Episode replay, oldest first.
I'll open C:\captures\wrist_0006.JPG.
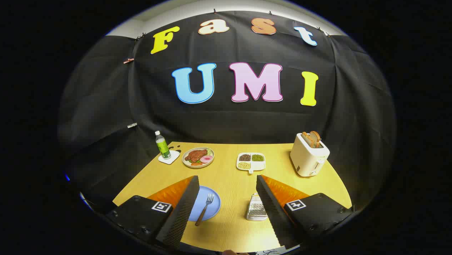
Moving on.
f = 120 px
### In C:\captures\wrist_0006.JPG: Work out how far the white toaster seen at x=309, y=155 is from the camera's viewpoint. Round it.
39 centimetres

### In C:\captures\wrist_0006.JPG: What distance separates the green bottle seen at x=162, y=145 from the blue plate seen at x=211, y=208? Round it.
52 centimetres

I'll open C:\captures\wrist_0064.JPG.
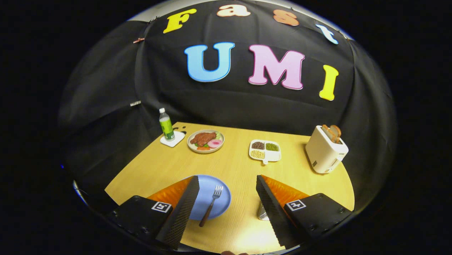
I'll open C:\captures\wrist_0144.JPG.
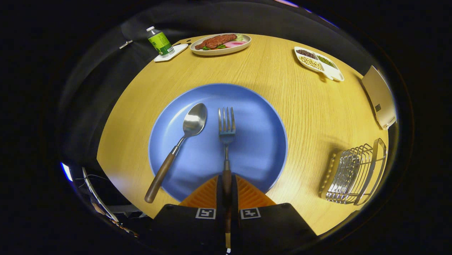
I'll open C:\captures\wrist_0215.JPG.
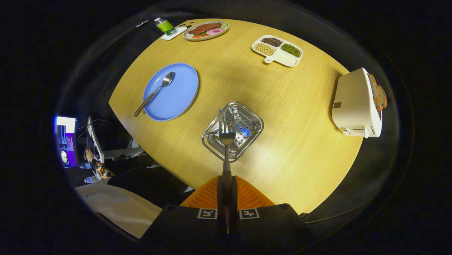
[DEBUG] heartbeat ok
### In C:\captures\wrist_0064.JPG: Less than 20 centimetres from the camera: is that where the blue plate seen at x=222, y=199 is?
No

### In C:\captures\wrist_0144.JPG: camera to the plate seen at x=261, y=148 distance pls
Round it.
15 centimetres

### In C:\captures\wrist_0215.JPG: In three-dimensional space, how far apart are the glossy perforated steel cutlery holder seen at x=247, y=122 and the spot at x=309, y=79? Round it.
26 centimetres

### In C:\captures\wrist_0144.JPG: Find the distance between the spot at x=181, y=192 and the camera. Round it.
14 centimetres

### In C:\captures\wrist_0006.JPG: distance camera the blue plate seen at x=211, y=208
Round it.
34 centimetres

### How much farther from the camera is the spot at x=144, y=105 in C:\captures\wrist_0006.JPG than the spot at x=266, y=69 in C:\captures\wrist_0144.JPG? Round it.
66 centimetres

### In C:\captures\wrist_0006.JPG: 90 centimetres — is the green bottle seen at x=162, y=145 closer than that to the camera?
Yes

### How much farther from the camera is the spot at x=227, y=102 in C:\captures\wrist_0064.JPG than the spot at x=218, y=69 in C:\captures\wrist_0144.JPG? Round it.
52 centimetres

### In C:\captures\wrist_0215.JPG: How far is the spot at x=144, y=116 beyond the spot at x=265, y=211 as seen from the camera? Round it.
29 centimetres

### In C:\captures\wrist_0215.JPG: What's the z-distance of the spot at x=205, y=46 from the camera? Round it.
33 centimetres

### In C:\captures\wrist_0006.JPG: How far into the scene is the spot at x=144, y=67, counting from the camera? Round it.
74 centimetres

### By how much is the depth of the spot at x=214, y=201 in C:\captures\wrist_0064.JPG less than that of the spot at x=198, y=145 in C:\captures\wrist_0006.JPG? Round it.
58 centimetres

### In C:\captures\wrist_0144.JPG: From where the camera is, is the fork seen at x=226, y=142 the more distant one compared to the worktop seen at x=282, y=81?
No

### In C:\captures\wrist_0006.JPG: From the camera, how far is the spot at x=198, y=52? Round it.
67 centimetres

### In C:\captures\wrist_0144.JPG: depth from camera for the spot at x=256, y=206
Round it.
7 centimetres

